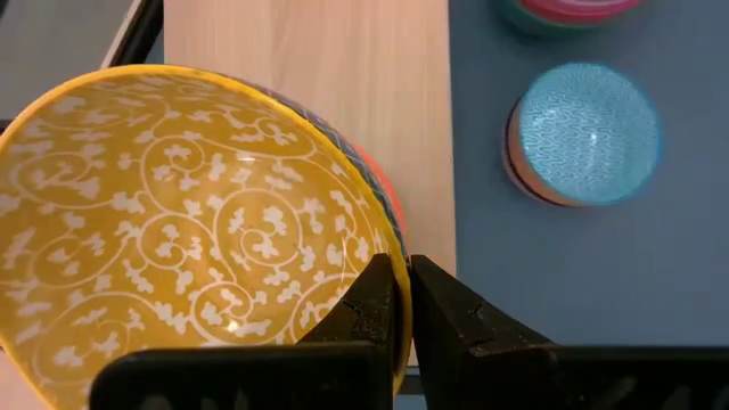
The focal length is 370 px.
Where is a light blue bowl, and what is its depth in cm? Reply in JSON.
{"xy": [588, 119], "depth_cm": 29.3}
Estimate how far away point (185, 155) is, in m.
0.129
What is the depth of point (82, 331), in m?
0.122
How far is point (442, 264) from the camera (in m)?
0.234
